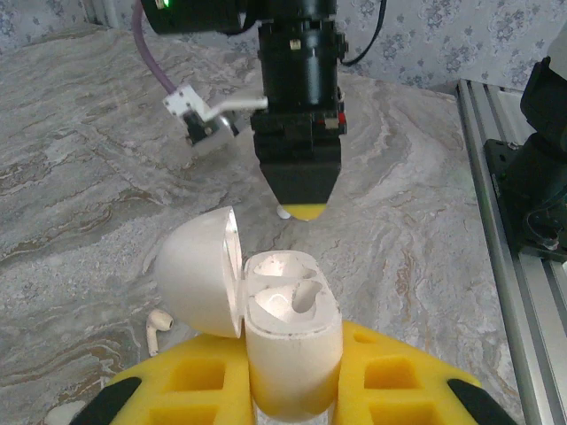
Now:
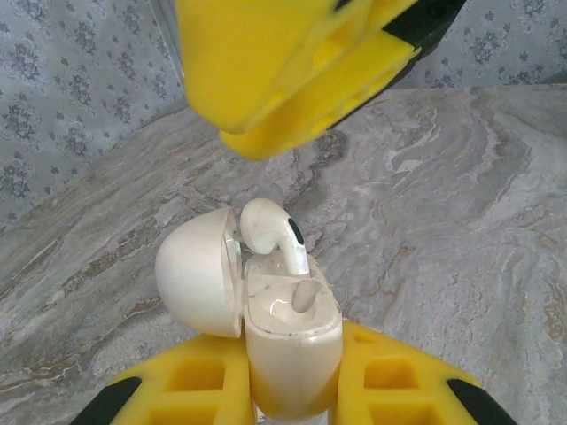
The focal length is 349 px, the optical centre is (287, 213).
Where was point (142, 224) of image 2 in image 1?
[28, 158]
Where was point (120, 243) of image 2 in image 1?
[0, 176]
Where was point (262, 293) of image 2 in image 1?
moved
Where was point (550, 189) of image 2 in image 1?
[419, 179]
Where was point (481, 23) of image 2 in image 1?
[393, 23]
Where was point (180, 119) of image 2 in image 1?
[80, 47]
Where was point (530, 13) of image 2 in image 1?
[431, 26]
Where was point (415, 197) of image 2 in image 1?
hidden
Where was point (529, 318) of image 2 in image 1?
[385, 278]
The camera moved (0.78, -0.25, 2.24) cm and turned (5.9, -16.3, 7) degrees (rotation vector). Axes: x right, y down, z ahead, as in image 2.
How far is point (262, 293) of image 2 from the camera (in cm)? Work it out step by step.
In image 1: it moved, so can't triangulate
Depth by eye ≈ 7.7 cm
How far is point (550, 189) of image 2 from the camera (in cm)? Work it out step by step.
In image 1: (419, 179)
Lens distortion: small
Without the rotation = (419, 179) rotated by (-5.9, 16.3, -7) degrees = (544, 187)
Disparity in x = 544 - 550 = -6 px, too small to triangulate
Depth by eye ≈ 33.3 cm
